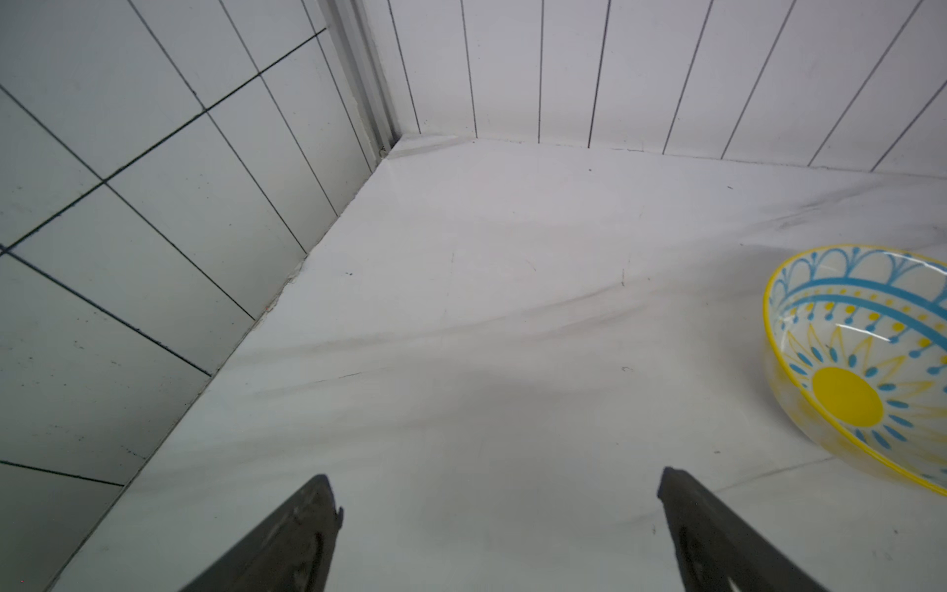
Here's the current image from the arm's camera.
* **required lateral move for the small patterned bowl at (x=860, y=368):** Right
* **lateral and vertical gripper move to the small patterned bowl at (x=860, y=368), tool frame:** Right 204mm; down 26mm
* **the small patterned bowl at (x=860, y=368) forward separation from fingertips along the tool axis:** 82mm
